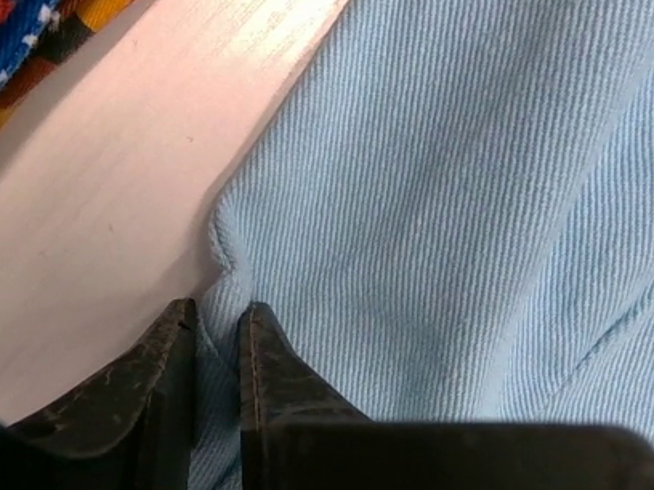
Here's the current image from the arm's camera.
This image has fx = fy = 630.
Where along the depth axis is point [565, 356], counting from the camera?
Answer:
Looks like 155 mm.
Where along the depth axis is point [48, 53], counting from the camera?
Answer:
Looks like 112 mm.
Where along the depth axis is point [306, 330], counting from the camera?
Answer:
Looks like 149 mm.
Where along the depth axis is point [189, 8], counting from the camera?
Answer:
Looks like 129 mm.
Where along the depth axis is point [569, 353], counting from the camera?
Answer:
Looks like 155 mm.
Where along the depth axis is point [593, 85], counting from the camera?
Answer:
Looks like 135 mm.
